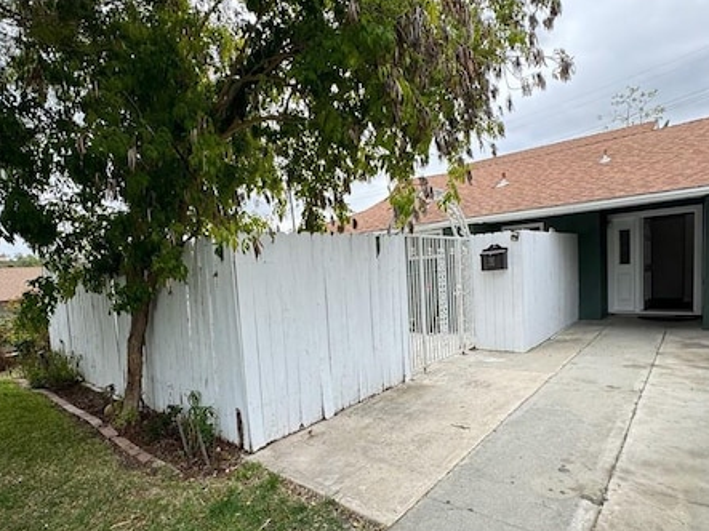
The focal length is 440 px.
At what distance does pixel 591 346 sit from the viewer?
23.3 ft

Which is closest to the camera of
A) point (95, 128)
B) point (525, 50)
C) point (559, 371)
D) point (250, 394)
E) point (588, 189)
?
point (95, 128)

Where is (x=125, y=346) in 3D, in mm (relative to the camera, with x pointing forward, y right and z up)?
(5188, -2762, -994)

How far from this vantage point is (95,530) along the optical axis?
2610 mm

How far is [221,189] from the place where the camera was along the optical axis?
10.7 feet

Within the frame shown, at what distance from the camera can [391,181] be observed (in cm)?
383

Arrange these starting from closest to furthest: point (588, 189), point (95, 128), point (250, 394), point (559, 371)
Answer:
point (95, 128) → point (250, 394) → point (559, 371) → point (588, 189)

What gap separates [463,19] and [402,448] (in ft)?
10.8

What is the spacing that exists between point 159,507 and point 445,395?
3.15 meters

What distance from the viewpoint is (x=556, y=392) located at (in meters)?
4.74

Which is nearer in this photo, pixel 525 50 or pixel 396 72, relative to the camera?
pixel 396 72

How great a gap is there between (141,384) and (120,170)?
2480mm

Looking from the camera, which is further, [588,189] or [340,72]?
[588,189]

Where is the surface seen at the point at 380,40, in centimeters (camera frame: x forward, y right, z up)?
(288, 16, 140)

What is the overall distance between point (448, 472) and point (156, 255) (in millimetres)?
2834

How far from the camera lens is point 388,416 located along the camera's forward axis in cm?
427

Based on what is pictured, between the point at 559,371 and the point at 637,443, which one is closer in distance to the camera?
the point at 637,443

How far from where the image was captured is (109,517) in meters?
2.75

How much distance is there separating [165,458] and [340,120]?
315 centimetres

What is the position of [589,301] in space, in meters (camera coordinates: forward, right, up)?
(9.85, 5.35, -0.86)

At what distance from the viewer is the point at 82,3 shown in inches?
128

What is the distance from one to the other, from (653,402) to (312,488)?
11.8ft

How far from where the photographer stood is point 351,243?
15.3 feet
